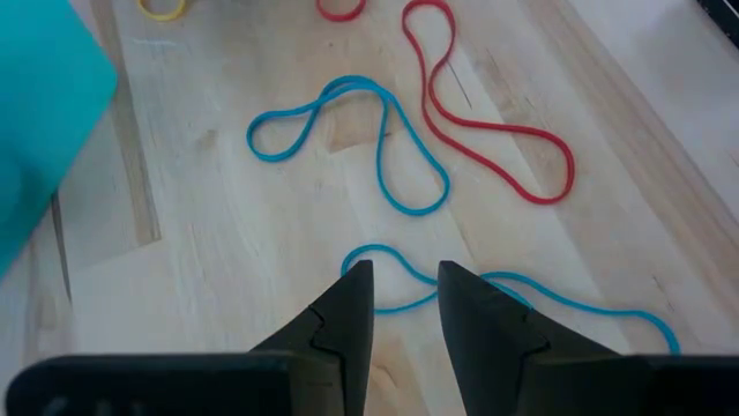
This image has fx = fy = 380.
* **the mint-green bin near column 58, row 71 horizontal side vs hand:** Left.
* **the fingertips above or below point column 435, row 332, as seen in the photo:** Above.
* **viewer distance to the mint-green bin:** 16.3 cm.
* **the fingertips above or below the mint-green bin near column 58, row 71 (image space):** Below.
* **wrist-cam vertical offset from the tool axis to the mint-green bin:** Up 5.8 cm.
